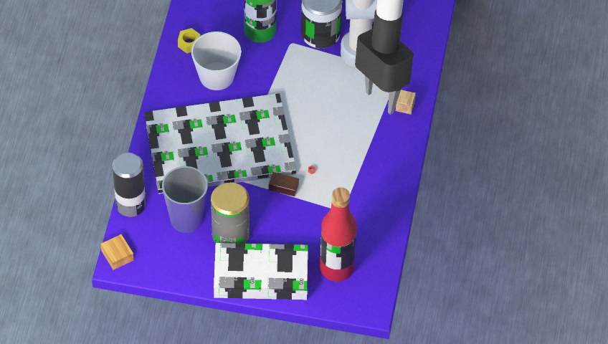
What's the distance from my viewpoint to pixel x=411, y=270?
17.0 ft
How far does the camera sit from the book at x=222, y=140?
14.0 ft
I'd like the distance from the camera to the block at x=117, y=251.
13.5 ft
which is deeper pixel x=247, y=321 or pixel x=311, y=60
pixel x=247, y=321
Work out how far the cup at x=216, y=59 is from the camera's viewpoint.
14.3 ft
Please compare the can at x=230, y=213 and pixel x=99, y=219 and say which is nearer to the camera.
the can at x=230, y=213
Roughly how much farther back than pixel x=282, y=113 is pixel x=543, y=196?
3.3 ft
